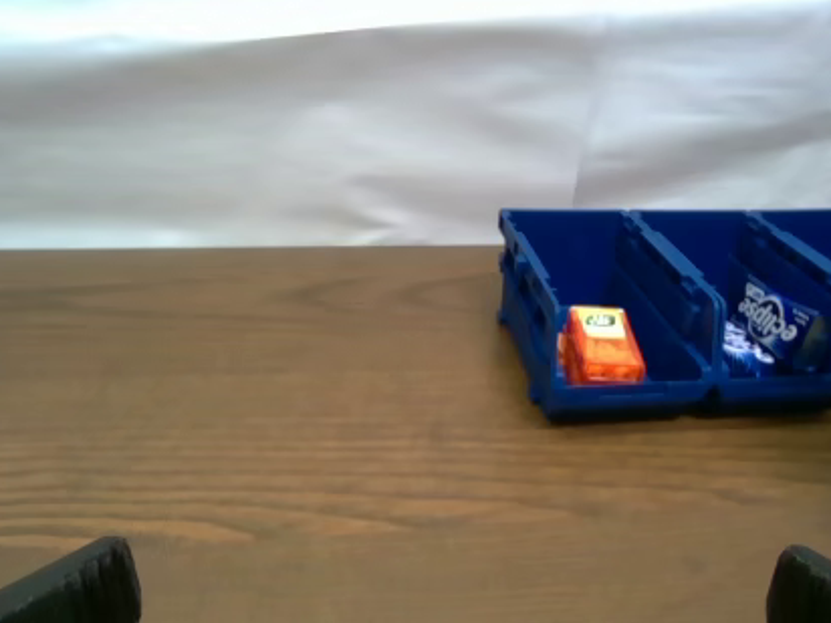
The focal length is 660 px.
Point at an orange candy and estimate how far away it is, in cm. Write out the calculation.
Pixel: (600, 353)
Endpoints: (559, 345), (636, 345)
Size in the image = 636 - 559 = 77 px
Real size ~ 4.5 cm
Distance = focal length * real size / size in the image = 660 * 4.5 / 77 = 38.6 cm
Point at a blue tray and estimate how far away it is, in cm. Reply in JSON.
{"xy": [658, 263], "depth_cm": 42.8}
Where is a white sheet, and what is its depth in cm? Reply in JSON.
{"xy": [53, 111], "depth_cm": 52.2}
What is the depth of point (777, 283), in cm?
45.6
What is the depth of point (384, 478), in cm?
36.0
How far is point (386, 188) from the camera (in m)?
0.577
